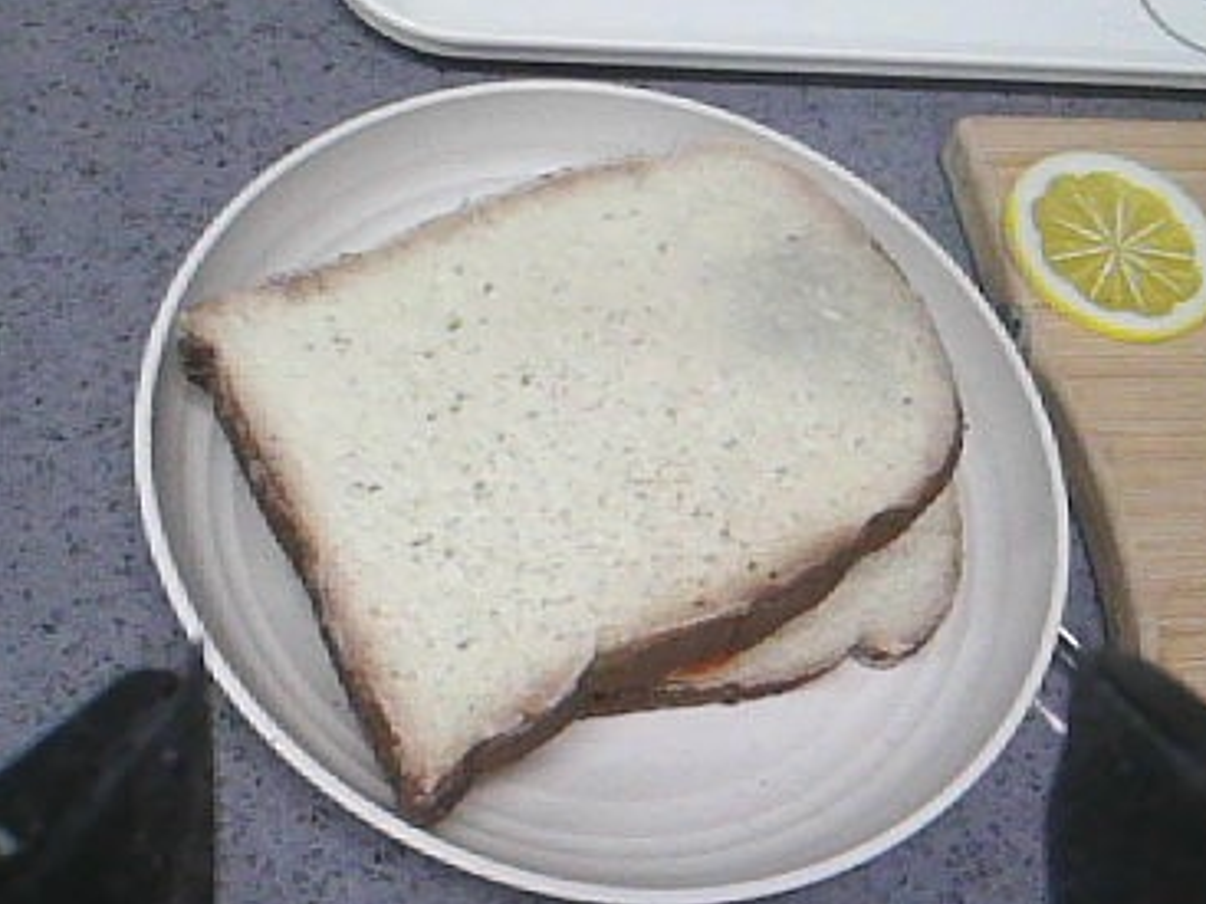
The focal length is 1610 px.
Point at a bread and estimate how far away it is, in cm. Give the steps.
Location: (563, 442)
Edges: (301, 568), (900, 274)
Size in the image = sqrt((900 - 301)**2 + (568 - 274)**2) = 667 px
True size ~ 13.7 cm
Distance from the camera = focal length * true size / size in the image = 1610 * 13.7 / 667 = 33.1 cm
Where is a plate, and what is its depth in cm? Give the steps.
Location: (678, 807)
Edges: (174, 279), (1027, 706)
Size in the image = sqrt((1027 - 174)**2 + (706 - 279)**2) = 954 px
True size ~ 19.5 cm
Distance from the camera = focal length * true size / size in the image = 1610 * 19.5 / 954 = 32.9 cm
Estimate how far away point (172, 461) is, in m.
0.321
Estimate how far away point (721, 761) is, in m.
0.328
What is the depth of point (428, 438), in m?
0.305
